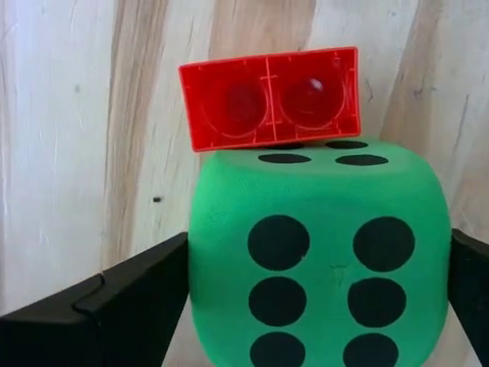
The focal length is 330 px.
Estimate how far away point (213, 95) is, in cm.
11.7
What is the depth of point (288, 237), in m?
0.086
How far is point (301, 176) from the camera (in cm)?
8.8
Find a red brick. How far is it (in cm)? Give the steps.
Position in the image: (271, 96)
Edge pixels: (186, 108), (357, 90)
Size in pixels = sqrt((357 - 186)^2 + (108 - 90)^2) = 172 px
Actual size: about 6.0 cm
Depth = focal length * actual size / size in pixels = 330 * 6.0 / 172 = 11.5 cm
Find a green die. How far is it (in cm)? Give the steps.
Position in the image: (321, 255)
Edge pixels: (189, 253), (448, 253)
Size in pixels = 448 - 189 = 259 px
Actual size: about 7.3 cm
Depth = focal length * actual size / size in pixels = 330 * 7.3 / 259 = 9.3 cm
